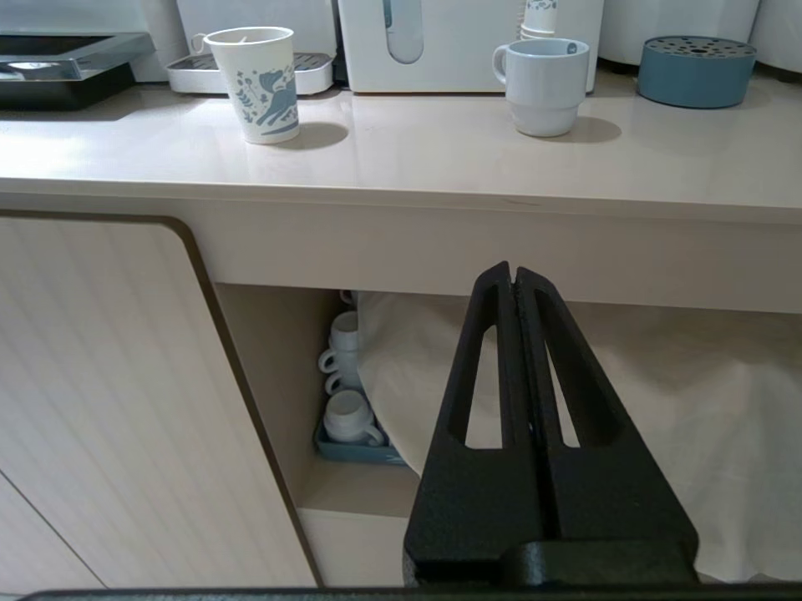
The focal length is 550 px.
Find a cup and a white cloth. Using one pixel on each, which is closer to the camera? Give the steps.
Cup: pixel (541, 65), depth ≈ 47.7 cm
White cloth: pixel (753, 389), depth ≈ 67.1 cm
Depths: 47.7 < 67.1
Closer to the camera: cup
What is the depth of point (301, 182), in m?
0.448
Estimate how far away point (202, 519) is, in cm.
78.0
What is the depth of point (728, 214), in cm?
41.5
